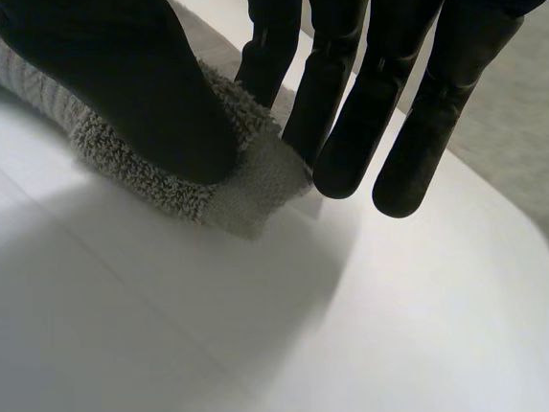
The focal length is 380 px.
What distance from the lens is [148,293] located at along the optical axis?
0.180 meters

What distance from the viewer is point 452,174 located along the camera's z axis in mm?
506

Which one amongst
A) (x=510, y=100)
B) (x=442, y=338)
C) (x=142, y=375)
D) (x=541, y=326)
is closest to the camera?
(x=142, y=375)

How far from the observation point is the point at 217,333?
187 mm

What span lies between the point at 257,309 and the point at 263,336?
0.015 m

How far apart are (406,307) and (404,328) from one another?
19 mm

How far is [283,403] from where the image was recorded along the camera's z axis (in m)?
0.183

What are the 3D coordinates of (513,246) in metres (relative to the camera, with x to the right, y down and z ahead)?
(0.291, 0.050, 0.450)

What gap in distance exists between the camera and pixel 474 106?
537mm

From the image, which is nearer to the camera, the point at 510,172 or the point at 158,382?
the point at 158,382

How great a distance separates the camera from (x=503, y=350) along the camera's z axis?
1.010 feet

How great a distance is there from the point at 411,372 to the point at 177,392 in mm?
153

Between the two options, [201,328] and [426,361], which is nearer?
[201,328]

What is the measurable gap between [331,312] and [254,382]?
0.071 metres

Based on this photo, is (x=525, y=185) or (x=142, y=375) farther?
(x=525, y=185)

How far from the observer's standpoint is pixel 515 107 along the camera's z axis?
0.518m

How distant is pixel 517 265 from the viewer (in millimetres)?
422

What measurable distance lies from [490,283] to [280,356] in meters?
0.263

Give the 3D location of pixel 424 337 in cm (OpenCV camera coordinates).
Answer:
(10.7, 9.4, 26.6)

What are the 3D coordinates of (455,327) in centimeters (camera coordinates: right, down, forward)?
(14.2, 9.5, 29.0)

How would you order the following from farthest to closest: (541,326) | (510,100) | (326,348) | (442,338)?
1. (510,100)
2. (541,326)
3. (442,338)
4. (326,348)

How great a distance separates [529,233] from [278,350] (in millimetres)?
470

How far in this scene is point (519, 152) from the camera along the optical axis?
1.763 feet
